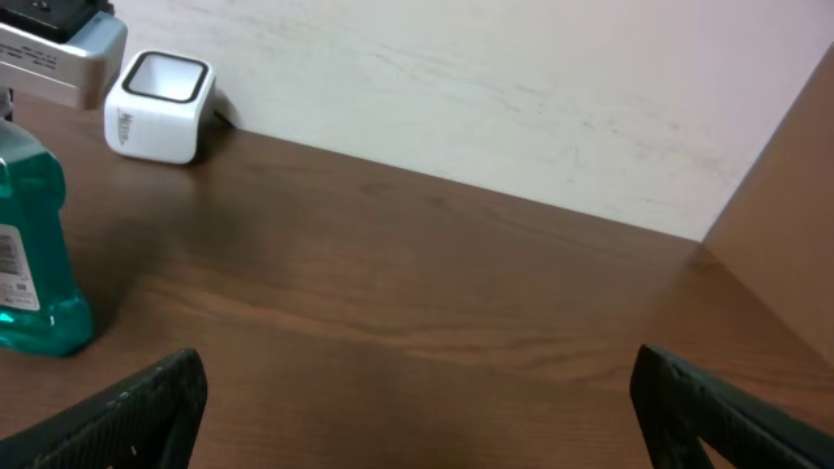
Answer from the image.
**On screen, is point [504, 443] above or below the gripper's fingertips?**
Below

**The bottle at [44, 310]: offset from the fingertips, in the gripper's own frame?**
Left: 7.7 in, then down: 2.3 in, then forward: 4.4 in

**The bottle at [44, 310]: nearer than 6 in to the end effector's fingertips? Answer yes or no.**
No

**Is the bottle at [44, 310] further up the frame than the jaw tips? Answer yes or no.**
Yes

